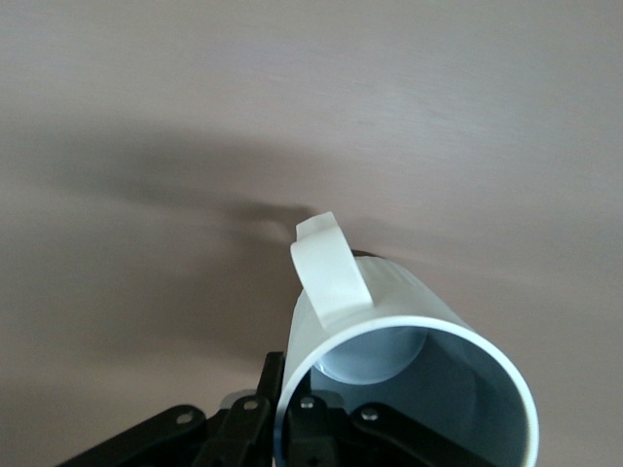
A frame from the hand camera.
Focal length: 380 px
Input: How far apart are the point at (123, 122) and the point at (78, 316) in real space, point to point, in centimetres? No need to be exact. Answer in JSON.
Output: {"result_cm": 11}
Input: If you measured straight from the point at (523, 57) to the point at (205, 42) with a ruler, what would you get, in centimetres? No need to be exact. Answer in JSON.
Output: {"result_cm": 15}
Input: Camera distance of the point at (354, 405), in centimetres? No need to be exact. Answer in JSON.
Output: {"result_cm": 19}
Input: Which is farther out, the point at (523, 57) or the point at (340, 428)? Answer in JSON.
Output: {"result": "point at (523, 57)"}
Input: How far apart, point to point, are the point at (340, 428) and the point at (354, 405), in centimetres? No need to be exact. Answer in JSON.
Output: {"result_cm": 8}
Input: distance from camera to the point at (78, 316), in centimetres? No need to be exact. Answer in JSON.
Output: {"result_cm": 21}
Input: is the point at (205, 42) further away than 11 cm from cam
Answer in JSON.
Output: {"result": true}
